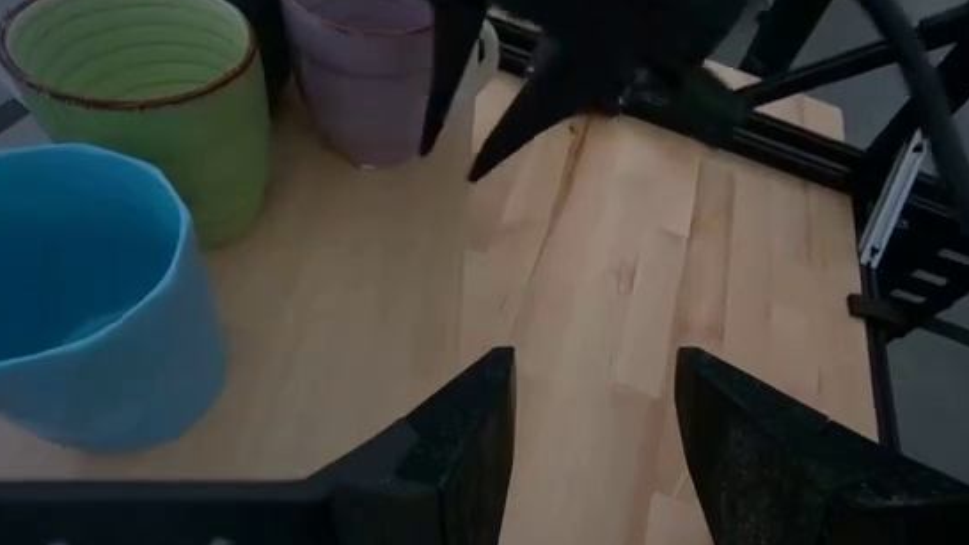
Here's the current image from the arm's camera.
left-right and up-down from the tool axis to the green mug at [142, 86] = Left: 0.189 metres and up: 0.050 metres
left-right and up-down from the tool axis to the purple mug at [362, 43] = Left: 0.101 metres and up: 0.068 metres
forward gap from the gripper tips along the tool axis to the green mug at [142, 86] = 0.164 metres
